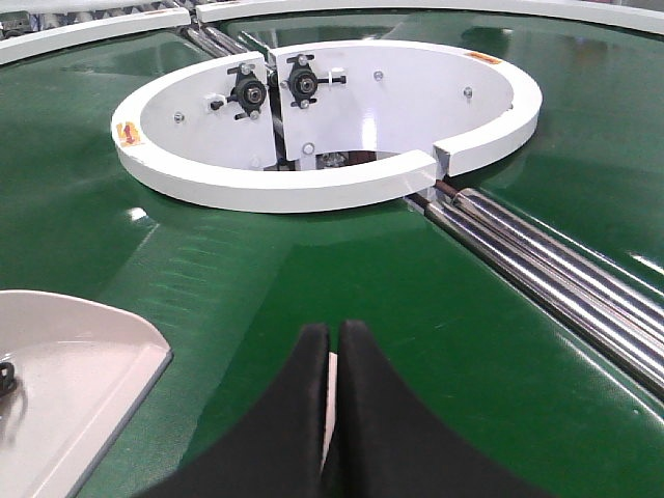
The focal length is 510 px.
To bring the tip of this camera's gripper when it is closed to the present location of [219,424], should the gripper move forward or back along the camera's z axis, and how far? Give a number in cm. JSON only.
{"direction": "forward", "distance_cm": 23.8}

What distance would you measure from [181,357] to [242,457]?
366 millimetres

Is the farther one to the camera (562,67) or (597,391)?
(562,67)

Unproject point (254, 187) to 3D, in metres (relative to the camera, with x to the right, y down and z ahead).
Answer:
(-0.086, -0.049, 0.559)

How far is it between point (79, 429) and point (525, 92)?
69.5cm

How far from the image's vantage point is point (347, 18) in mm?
1439

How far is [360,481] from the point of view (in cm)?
8.0

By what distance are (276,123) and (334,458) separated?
0.83 m

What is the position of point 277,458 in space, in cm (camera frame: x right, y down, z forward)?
(-0.7, 3.0, 6.8)

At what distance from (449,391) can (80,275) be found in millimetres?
364

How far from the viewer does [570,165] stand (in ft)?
2.15

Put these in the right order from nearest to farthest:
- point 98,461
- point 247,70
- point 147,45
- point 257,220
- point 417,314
point 98,461, point 417,314, point 257,220, point 247,70, point 147,45

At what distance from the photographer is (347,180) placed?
0.56m

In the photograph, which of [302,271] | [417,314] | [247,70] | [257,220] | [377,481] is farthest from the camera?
[247,70]

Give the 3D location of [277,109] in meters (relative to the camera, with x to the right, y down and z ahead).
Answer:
(-0.114, -0.253, 1.056)

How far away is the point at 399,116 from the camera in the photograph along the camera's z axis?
1063 mm

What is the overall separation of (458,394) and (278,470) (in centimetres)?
33.0

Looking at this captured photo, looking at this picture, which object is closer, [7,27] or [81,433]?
[81,433]

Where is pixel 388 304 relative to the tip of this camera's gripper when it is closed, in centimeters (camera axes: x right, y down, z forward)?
(4.8, 3.3, 32.9)

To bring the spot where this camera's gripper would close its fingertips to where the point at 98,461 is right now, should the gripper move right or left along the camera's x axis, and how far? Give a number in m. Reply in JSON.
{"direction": "left", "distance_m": 0.154}

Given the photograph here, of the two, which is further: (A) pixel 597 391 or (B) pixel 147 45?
(B) pixel 147 45

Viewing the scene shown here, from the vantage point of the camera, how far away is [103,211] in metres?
0.60

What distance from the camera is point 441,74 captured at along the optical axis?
977 millimetres

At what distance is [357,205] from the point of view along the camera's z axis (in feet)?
1.88

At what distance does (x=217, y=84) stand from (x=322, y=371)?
930 millimetres

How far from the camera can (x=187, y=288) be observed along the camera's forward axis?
0.48 m

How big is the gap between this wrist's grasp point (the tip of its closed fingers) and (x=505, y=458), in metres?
0.26
